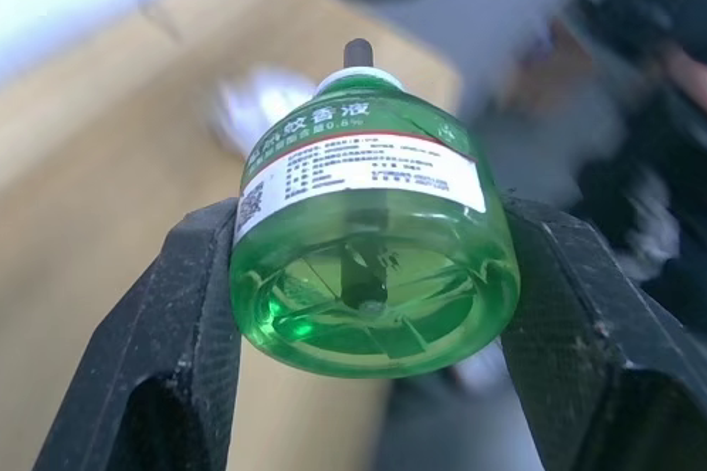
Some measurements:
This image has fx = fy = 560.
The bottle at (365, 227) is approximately 1.8 inches in width.
